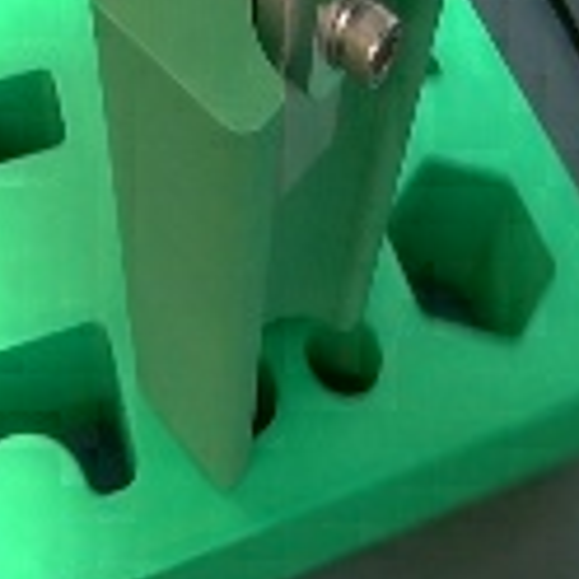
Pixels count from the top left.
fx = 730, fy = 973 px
> Camera-to-spot at [263, 492] range? (in m) Just the number.
0.190
> Camera-to-spot at [95, 221] range? (in m) Just the number.
0.215
> Camera-to-spot at [100, 525] range? (in m) Just the number.
0.179
> Camera-to-spot at [217, 203] range? (in m) Just the number.
0.117
> Camera-to-spot at [469, 464] range? (in m) Just the number.
0.218
> Camera-to-spot at [436, 511] range? (in m) Just the number.
0.240
> Please tell me the depth of the spot at [329, 21] as seen from the camera. (in m) Just the number.
0.112
